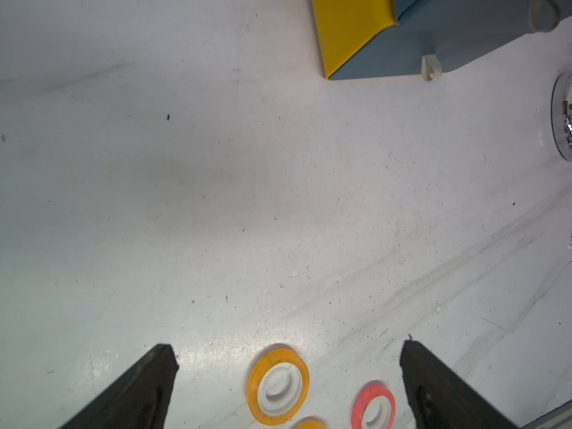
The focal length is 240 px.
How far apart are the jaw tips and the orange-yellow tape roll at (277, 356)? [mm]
about 122 millimetres

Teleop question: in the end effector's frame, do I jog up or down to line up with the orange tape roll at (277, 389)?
down

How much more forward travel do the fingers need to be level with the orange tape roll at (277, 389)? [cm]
about 5.8 centimetres

